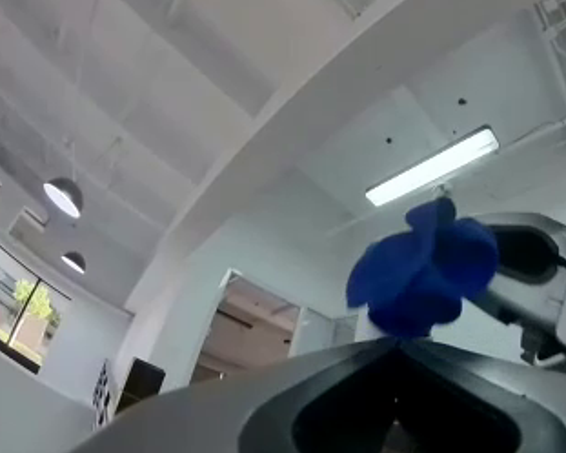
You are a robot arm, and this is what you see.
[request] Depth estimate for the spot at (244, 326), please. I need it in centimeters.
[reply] 531.5 centimeters
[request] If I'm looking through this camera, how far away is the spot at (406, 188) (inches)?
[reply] 80.1 inches
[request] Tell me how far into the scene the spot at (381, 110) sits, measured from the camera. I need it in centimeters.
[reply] 238.5 centimeters
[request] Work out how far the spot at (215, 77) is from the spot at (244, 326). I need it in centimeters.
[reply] 422.6 centimeters
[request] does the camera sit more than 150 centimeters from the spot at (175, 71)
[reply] yep
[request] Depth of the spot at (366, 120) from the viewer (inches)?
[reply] 100.6 inches
